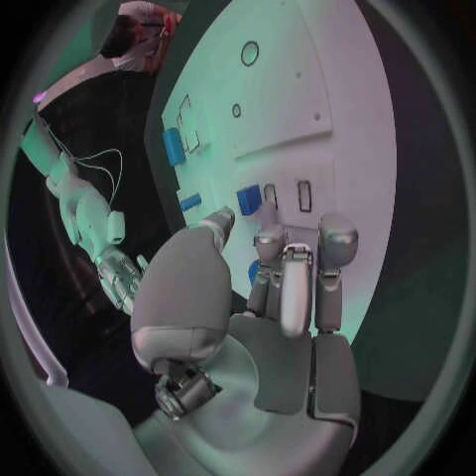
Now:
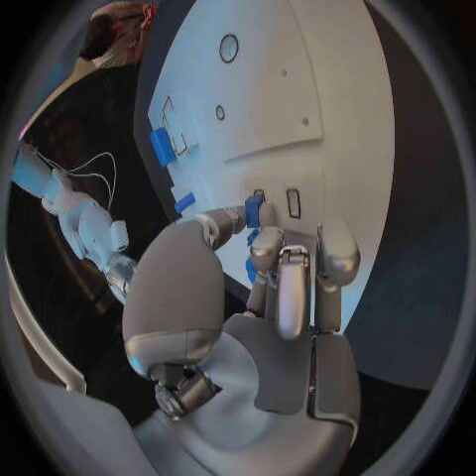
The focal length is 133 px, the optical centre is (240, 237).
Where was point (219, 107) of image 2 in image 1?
[236, 105]
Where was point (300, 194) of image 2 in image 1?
[312, 186]
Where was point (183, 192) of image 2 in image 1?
[189, 193]
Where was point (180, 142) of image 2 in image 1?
[194, 139]
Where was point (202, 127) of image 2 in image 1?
[217, 125]
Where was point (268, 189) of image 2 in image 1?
[279, 184]
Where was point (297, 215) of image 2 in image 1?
[308, 209]
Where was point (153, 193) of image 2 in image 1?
[157, 198]
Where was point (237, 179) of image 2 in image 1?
[247, 176]
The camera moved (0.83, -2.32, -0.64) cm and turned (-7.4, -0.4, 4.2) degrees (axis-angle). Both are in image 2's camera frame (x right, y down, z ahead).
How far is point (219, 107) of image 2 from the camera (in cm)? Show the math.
In image 1: (236, 105)
Lens distortion: small
Corrected for the turn = (236, 105) rotated by (7.4, 0.4, -4.2) degrees = (225, 66)
Parallax in y = 66 - 107 = -41 px
Pixels from centre = 66 - 237 = -171 px
Depth = (focal length * move down - pixels from centre * move ahead) / parallax = (133 * (-2.32) - (-171) * (-0.64)) / (-41) = (-308.56 - 109.44) / (-41) = -418 / (-41) = 10.2 cm
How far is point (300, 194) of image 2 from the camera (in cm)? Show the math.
In image 1: (312, 186)
Lens distortion: too large to triangulate
Depth ≈ 10.4 cm
